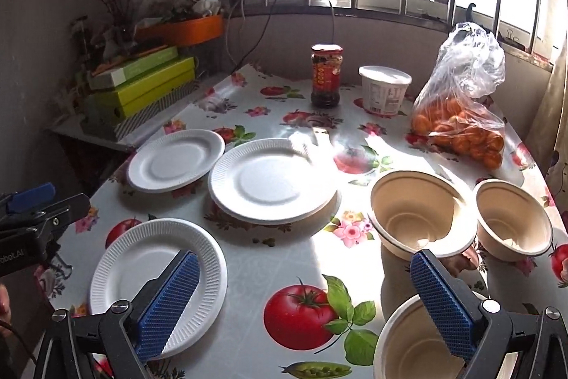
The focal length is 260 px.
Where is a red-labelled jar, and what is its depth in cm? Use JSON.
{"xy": [325, 56], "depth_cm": 47.7}
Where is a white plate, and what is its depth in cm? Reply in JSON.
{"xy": [169, 163], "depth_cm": 38.3}
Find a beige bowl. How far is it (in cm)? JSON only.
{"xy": [514, 225], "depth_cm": 26.2}
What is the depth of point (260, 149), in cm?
39.5
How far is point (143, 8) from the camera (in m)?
0.554
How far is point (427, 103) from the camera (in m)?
0.431
